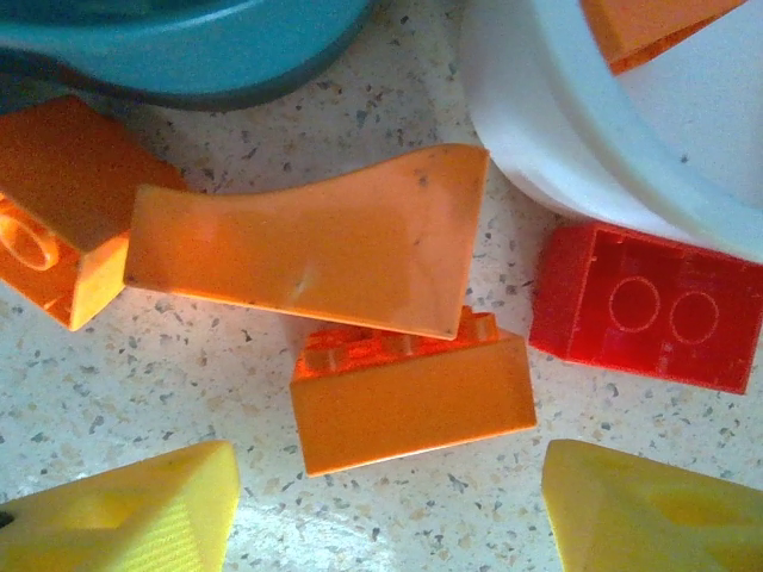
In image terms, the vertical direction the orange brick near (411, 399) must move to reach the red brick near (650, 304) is up.
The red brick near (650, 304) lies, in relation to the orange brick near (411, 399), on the right side of it in the image.
